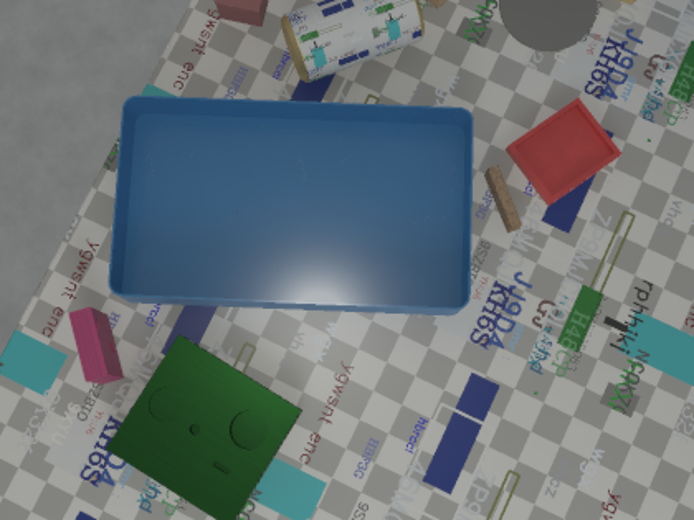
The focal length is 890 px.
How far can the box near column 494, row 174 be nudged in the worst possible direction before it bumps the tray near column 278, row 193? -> about 1.7 cm
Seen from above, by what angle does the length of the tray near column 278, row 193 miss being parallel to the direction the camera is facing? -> about 90°
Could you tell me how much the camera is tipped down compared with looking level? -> about 80°
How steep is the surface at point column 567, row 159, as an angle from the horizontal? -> about 0°
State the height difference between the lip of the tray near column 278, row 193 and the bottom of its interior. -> about 4.4 cm
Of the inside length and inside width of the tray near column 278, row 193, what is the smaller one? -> about 18.2 cm
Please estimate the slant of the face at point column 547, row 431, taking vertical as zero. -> about 90°
